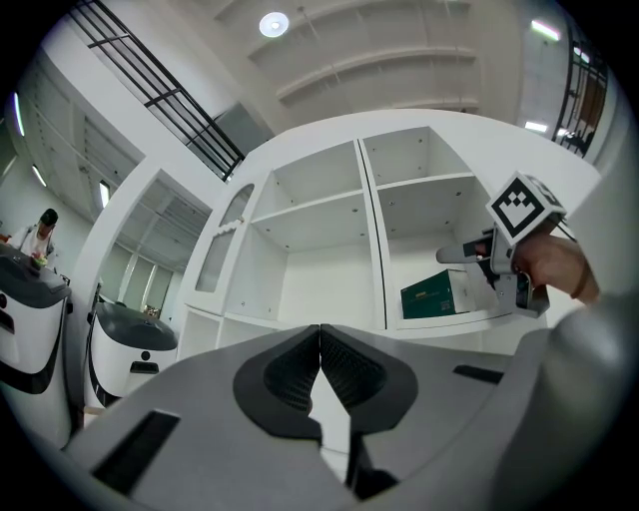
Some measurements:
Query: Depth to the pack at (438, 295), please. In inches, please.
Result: Depth: 9.4 inches.
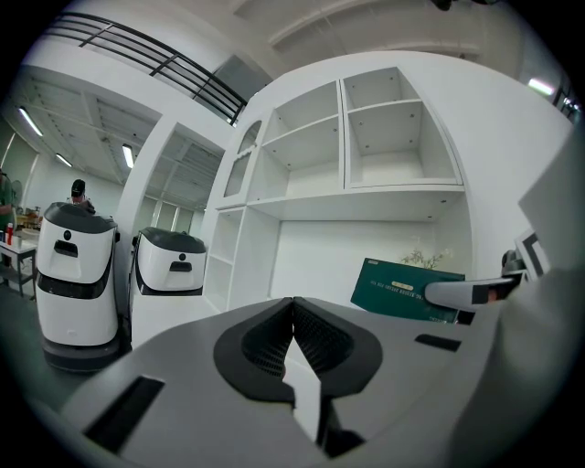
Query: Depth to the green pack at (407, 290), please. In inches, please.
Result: Depth: 5.9 inches.
